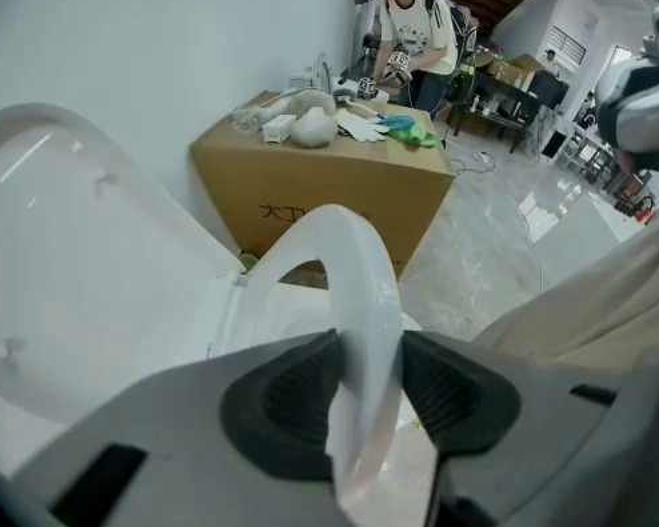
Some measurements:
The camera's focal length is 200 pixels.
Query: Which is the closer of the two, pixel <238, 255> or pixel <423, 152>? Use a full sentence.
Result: For pixel <238, 255> versus pixel <423, 152>, closer to the camera is pixel <423, 152>.
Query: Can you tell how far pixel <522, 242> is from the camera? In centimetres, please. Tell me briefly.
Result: The range from the camera to pixel <522, 242> is 104.4 cm.
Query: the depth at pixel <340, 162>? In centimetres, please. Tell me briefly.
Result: Looking through the camera, pixel <340, 162> is about 46.7 cm away.
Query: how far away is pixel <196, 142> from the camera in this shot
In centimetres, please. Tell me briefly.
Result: Measured from the camera, pixel <196, 142> is 51.8 cm away.
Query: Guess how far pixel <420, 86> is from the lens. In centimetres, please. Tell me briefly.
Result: The depth of pixel <420, 86> is 87.1 cm.
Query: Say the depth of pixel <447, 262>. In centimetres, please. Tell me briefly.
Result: The picture puts pixel <447, 262> at a depth of 101.2 cm.
